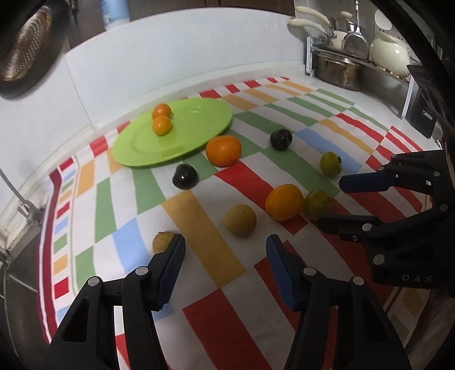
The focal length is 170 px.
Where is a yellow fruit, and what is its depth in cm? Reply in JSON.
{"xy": [285, 201], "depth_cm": 13.9}
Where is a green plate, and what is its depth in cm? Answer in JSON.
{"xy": [198, 120], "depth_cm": 29.1}
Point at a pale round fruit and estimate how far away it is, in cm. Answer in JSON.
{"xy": [163, 238], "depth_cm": 13.3}
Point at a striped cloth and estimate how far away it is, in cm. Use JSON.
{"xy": [226, 318], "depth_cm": 10.6}
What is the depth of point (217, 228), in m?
0.156
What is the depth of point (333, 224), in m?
0.114
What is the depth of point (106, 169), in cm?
24.9
